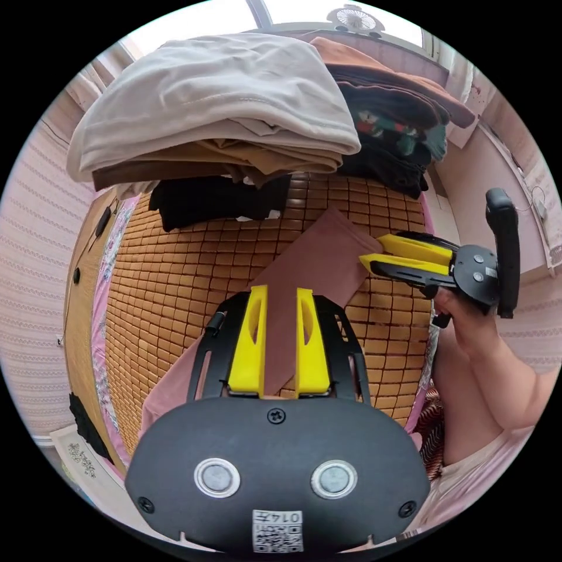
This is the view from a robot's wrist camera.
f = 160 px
**Give a pixel on the mat, and its distance along the optical axis in cm.**
(175, 275), 35.3 centimeters

**How far back from the lens is the spot at (311, 174)?**
About 34.2 centimeters

